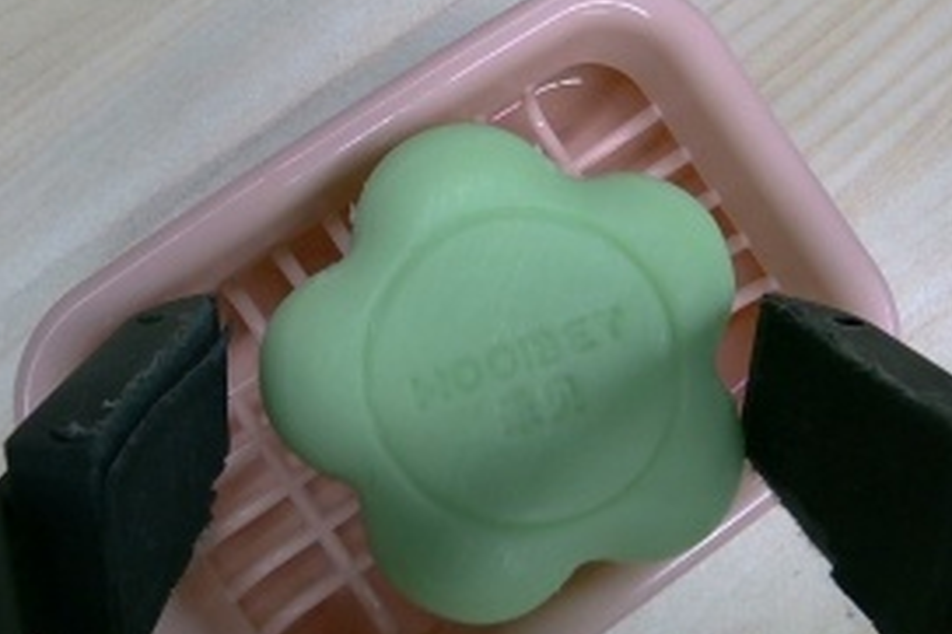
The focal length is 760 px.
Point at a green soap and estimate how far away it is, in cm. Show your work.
Position in the image: (488, 380)
Endpoints: (377, 171), (670, 556)
Size in the image = √((670 - 377)² + (556 - 171)²) = 484 px
Actual size ≈ 6.2 cm
Distance = focal length × actual size / size in the image = 760 × 6.2 / 484 = 9.7 cm
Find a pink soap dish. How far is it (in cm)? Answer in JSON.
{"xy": [596, 71], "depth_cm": 13.6}
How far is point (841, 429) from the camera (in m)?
0.078
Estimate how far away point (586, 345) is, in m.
0.094
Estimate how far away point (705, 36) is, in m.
0.122
